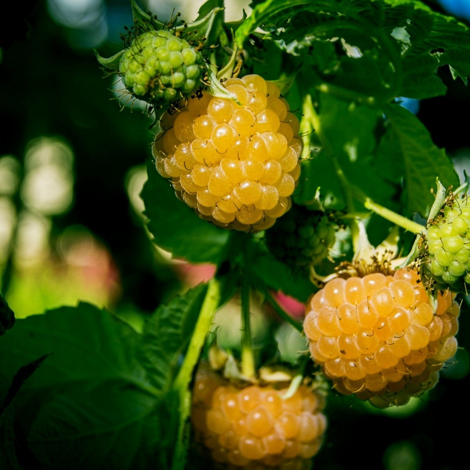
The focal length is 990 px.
- In this picture, how far from the camera is the spot at pixel x=184, y=231?
(a) 0.079 m (b) 0.362 m (c) 0.169 m
- (c)
- Looking at this photo, is the raspberry leaf at x=81, y=386 farther from the camera than the unripe green raspberry at x=467, y=246?
(a) Yes (b) No
- (a)
- I need the actual distance from the raspberry leaf at x=81, y=386 to the ripe yellow raspberry at x=233, y=154, not the on-screen one.
(a) 0.114 m (b) 0.054 m (c) 0.026 m
- (b)
- how far away is the spot at pixel x=200, y=138 from the camera in this shot
(a) 0.256 m (b) 0.133 m (c) 0.492 m
- (b)
- From where this photo was taken, how far away is the ripe yellow raspberry at x=233, y=154?
(a) 0.199 m (b) 0.134 m
- (b)
- What depth does the camera see the spot at pixel x=203, y=195 at?
(a) 0.375 m (b) 0.188 m (c) 0.266 m (d) 0.133 m
- (d)
